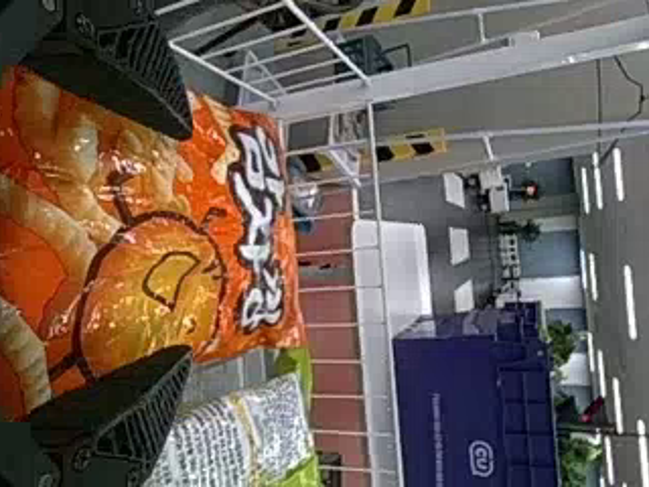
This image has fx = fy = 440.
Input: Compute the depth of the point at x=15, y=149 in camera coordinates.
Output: 137 millimetres
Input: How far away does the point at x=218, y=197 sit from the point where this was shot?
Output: 211 millimetres
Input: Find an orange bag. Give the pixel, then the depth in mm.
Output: x=147, y=244, 174 millimetres
